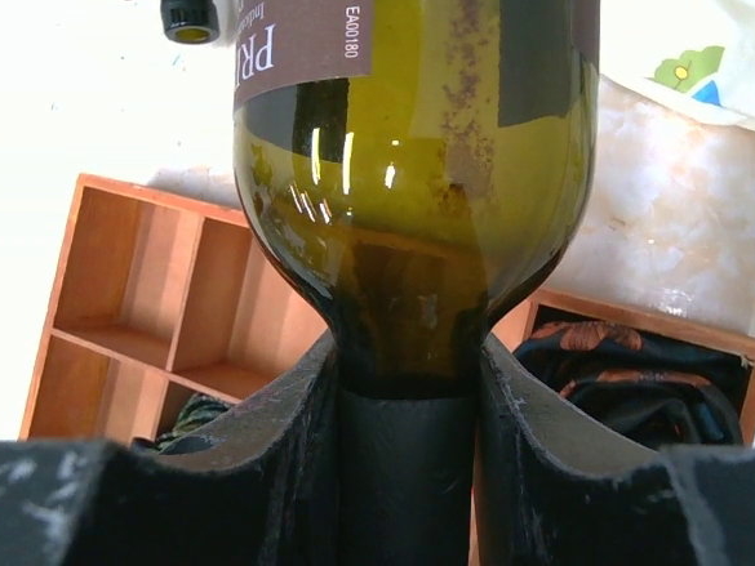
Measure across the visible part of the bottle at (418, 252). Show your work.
True size ~ 5.9 cm
Opposite edges: (264, 249), (559, 256)
Size in pixels = sqrt((559 - 264)**2 + (256 - 249)**2) = 295 px
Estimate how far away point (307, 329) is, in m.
0.308
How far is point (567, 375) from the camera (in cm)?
20.3
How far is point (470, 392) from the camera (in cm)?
11.5
